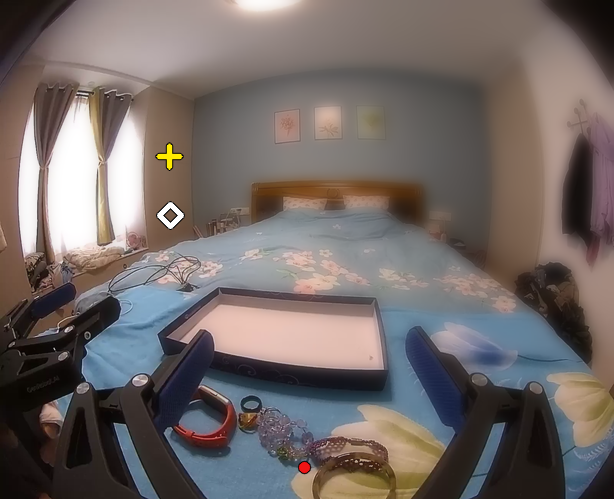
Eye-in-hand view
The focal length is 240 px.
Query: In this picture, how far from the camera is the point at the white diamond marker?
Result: 2.42 m
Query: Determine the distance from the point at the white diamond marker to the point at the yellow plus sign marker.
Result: 0.73 m
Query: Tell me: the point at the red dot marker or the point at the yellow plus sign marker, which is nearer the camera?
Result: The point at the red dot marker
